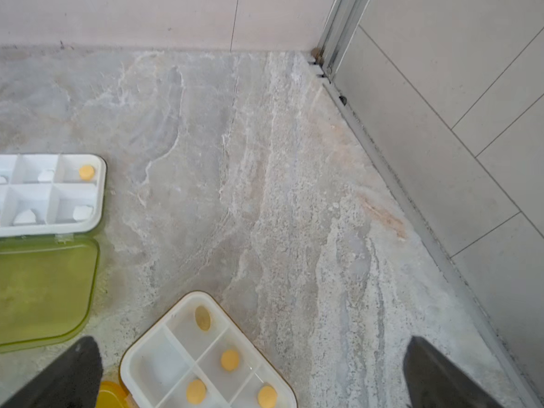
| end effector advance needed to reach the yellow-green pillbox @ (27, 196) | 13.5 cm |
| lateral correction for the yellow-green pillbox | Left |
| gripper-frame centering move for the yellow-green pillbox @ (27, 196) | 16.2 cm left / 2.9 cm down |
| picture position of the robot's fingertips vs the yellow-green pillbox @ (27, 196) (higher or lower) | Lower |
